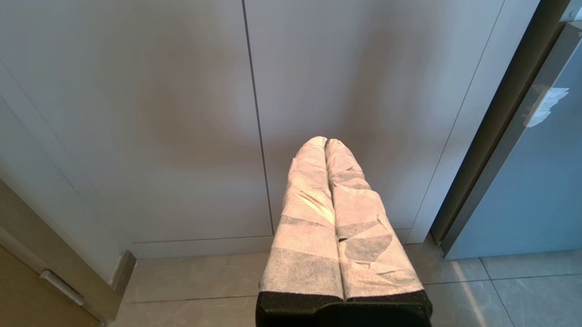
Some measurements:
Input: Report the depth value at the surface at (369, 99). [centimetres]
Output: Looks like 70.9 centimetres.
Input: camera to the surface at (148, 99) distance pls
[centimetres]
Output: Close to 67.3 centimetres.
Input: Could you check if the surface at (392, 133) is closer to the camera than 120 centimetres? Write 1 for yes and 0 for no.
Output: 1
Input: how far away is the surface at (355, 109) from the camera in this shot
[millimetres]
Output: The surface at (355, 109) sits about 727 millimetres away.
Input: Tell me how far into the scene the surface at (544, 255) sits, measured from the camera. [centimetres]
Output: 111.2 centimetres or so.
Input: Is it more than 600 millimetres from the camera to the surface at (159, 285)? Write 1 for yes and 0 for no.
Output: 1
